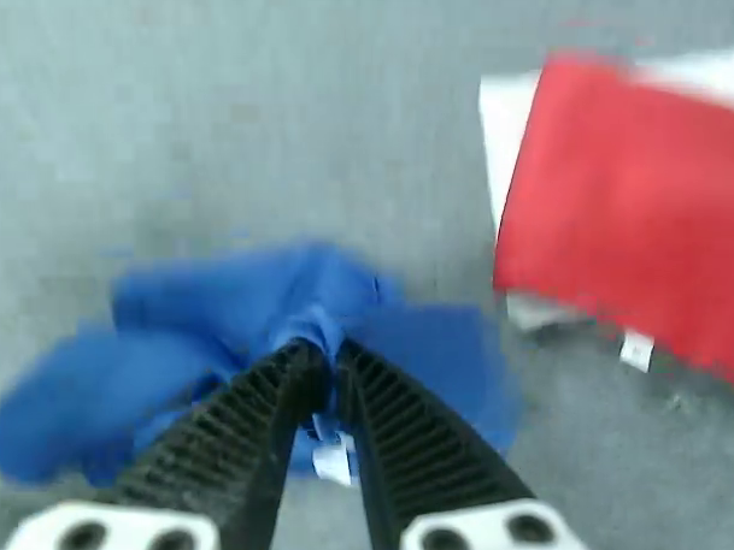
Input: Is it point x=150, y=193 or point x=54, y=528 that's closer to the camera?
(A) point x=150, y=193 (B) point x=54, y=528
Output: B
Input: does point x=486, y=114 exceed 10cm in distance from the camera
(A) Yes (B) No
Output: A
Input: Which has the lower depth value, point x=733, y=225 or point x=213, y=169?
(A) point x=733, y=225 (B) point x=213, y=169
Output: A
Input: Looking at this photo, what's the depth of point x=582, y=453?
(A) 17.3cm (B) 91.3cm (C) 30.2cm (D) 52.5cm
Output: C
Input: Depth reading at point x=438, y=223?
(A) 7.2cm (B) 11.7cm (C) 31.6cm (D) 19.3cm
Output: C
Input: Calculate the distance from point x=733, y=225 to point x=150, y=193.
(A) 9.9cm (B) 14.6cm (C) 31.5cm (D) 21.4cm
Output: C
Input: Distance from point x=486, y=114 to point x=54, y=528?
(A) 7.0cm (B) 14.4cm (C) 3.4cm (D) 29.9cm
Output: D
